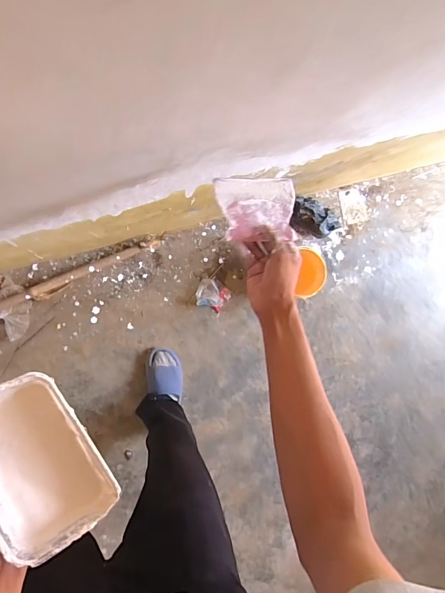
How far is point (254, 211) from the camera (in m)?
0.561
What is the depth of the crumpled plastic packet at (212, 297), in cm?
134.8
